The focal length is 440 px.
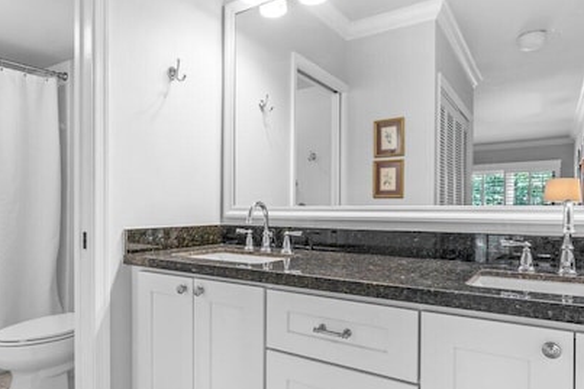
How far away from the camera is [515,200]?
1.55m

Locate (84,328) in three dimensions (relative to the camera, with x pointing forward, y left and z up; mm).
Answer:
(1617, 777, -505)

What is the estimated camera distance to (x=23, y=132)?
114 inches

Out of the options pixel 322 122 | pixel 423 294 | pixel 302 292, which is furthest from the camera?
pixel 322 122

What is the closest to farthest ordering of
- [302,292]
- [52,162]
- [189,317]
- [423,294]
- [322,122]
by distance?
[423,294]
[302,292]
[189,317]
[322,122]
[52,162]

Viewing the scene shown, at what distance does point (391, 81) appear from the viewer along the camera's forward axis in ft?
5.84

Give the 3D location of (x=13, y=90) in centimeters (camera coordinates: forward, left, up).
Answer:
(284, 183, 69)

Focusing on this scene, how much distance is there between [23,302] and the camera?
9.25ft

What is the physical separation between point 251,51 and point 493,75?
1.09 meters

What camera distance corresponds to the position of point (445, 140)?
1.68 meters

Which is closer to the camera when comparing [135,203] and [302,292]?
[302,292]

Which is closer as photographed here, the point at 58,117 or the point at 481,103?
the point at 481,103

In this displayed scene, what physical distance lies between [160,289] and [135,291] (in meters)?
0.17

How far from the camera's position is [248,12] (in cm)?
213

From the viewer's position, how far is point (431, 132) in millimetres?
1694

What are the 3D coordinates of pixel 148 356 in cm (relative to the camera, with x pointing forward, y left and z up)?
(161, 53, -60)

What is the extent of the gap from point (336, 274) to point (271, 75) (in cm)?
117

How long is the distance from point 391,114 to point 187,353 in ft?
3.87

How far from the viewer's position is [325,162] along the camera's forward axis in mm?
1955

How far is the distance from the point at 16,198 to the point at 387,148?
2.43 metres

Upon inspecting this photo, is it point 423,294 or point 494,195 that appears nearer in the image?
point 423,294

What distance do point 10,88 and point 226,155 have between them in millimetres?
1731

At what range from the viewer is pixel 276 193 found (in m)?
2.07
